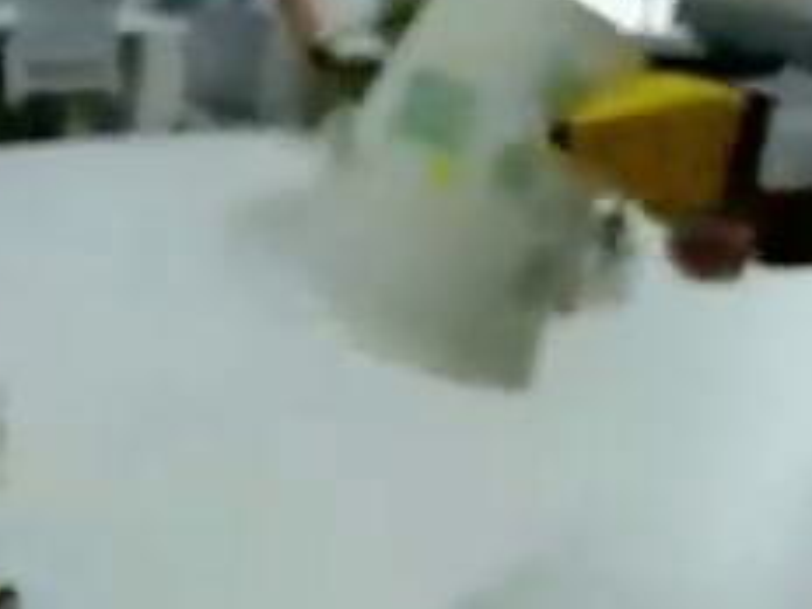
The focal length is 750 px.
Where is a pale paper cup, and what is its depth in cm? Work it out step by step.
Location: (449, 211)
Endpoints: (350, 126), (591, 212)
Apparent size = sqrt((591 - 350)**2 + (212 - 126)**2) = 256 px
True size ~ 5.7 cm
Distance = focal length * true size / apparent size = 750 * 5.7 / 256 = 16.7 cm
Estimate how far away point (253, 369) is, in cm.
60.8
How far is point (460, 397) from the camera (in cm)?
63.7
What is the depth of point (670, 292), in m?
1.030
